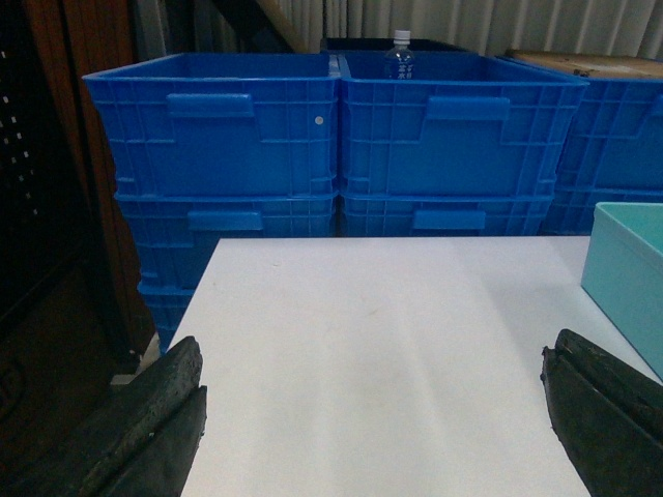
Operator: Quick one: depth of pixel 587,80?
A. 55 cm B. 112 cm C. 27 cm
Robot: A
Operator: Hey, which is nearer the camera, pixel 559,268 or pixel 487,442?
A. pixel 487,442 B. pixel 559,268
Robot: A
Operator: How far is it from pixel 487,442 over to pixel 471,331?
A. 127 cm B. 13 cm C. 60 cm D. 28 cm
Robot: B
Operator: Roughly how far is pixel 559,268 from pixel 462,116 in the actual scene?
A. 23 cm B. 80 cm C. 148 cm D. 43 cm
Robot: A
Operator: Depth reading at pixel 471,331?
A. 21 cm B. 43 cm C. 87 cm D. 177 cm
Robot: B
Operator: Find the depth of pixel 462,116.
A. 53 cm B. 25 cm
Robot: A
